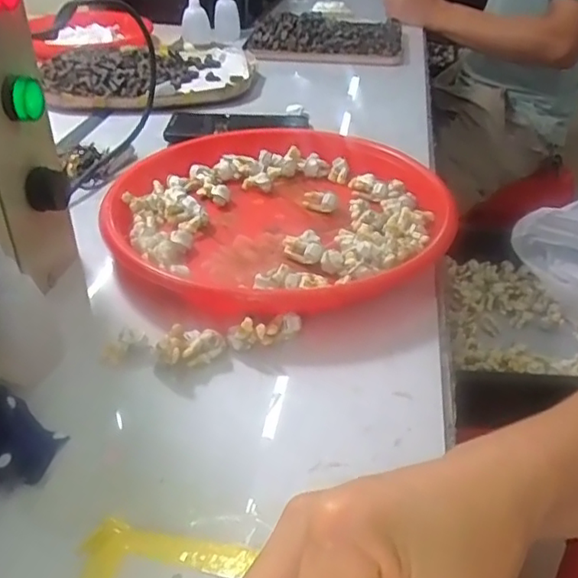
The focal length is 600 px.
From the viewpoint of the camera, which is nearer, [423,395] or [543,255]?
[423,395]

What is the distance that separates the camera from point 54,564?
28.9cm

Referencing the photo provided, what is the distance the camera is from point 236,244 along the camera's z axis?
0.516m

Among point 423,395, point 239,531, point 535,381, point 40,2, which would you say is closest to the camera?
point 239,531

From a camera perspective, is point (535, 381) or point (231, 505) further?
point (535, 381)

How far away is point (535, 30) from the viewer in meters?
1.077

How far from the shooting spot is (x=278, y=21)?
104.8 centimetres

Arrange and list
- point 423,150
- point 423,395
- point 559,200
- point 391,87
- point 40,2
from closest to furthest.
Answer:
point 423,395
point 423,150
point 391,87
point 40,2
point 559,200

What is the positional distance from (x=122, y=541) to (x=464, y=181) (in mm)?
1102

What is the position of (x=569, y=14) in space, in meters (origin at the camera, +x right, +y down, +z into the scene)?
(0.478, -0.466, 1.027)

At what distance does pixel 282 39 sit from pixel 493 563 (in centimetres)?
96.6

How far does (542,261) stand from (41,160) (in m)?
0.671

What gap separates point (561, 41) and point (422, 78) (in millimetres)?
355

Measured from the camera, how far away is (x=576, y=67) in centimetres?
120.5

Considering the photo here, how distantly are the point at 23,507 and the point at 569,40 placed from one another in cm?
114.8

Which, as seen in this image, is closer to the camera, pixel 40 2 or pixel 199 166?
pixel 199 166

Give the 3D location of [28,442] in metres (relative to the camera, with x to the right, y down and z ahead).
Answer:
(-0.143, 0.084, 0.332)

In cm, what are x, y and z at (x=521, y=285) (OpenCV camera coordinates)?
(33.0, -0.5, 85.9)

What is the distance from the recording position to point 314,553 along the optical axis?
6.91 inches

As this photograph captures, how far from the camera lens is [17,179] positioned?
41.2 cm

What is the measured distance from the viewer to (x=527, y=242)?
83.5 cm

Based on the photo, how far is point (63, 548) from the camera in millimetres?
296

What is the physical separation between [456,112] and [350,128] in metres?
0.470
